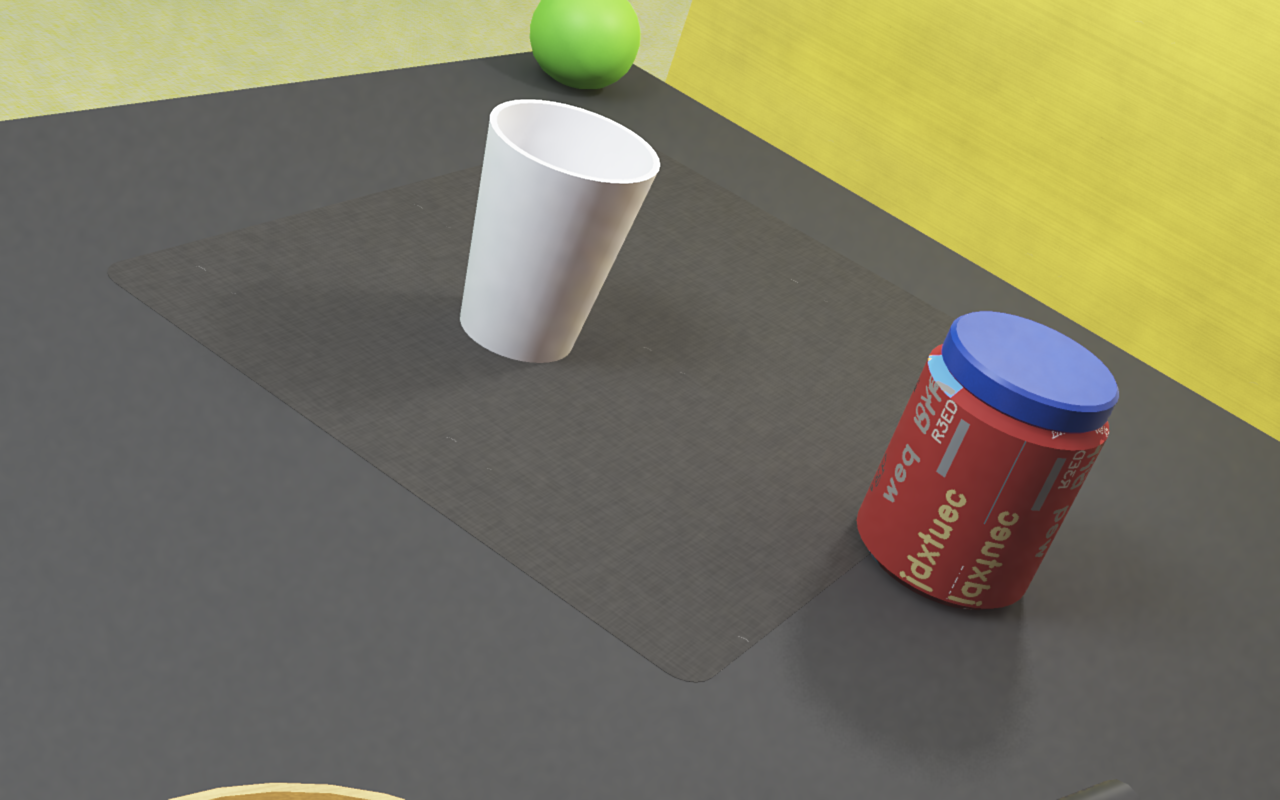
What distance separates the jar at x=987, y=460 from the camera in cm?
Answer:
75.4 centimetres
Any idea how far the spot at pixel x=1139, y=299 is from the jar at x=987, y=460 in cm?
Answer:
54.1 centimetres
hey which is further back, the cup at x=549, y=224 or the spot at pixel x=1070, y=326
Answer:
the spot at pixel x=1070, y=326
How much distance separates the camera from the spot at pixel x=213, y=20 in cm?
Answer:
274.2 centimetres
